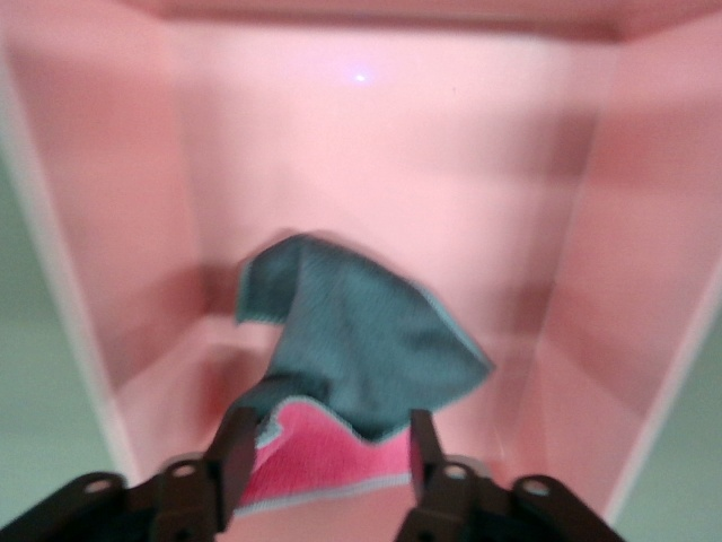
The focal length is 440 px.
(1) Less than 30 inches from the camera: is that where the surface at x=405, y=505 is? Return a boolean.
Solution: true
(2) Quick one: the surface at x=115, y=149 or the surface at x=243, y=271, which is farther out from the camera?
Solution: the surface at x=243, y=271
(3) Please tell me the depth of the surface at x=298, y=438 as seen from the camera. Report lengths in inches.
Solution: roughly 10.4 inches
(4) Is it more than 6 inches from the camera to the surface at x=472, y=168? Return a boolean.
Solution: true
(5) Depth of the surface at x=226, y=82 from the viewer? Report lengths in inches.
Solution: roughly 8.5 inches
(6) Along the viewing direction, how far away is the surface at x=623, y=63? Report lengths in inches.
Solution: roughly 8.2 inches
